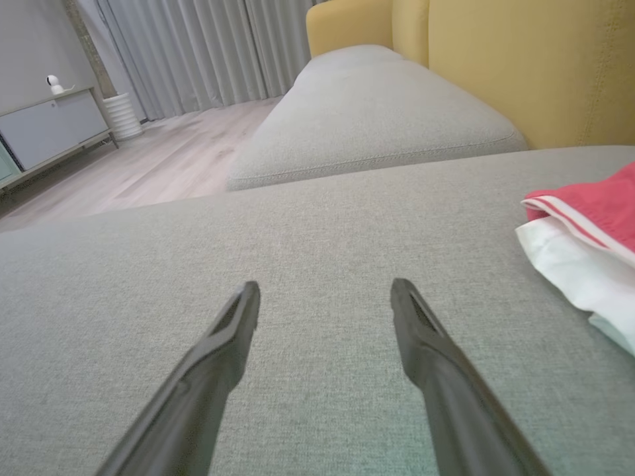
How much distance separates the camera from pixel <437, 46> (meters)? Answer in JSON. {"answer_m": 1.21}
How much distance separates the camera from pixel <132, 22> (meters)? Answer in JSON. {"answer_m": 3.27}
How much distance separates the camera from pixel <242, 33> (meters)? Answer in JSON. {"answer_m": 3.24}
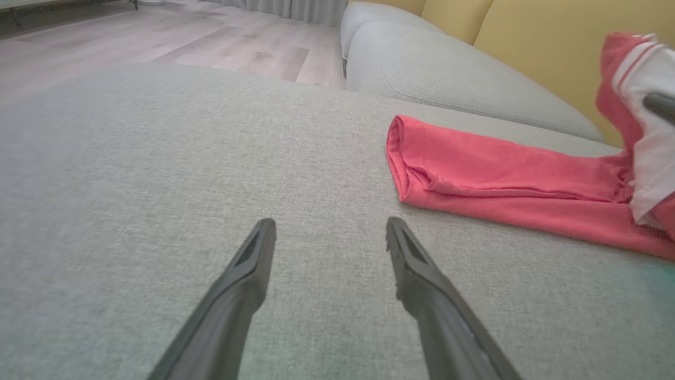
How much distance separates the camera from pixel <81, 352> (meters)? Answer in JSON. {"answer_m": 0.11}
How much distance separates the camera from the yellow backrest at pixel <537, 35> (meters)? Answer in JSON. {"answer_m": 1.03}
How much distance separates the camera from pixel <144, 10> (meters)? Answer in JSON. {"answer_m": 2.31}
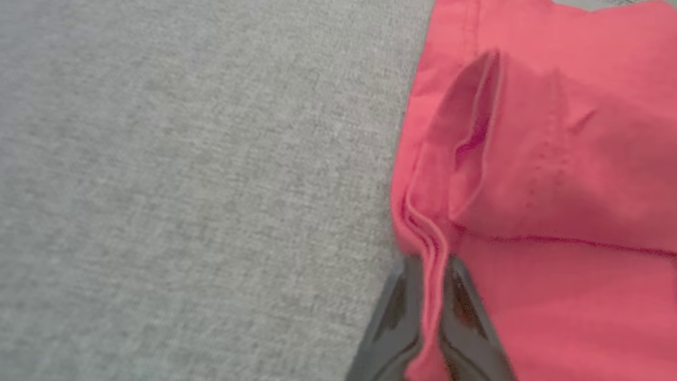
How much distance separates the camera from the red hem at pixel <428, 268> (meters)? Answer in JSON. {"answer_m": 0.09}
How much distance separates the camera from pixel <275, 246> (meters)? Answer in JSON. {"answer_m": 0.10}
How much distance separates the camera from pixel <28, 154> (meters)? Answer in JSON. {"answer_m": 0.11}
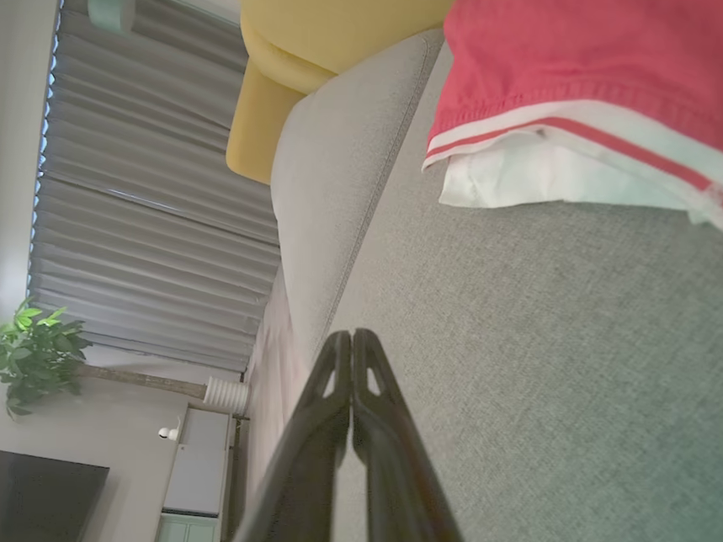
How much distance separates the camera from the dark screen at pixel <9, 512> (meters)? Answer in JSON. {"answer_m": 2.05}
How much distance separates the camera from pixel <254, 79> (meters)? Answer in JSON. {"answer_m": 2.56}
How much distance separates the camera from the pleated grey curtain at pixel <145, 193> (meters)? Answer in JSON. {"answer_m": 3.43}
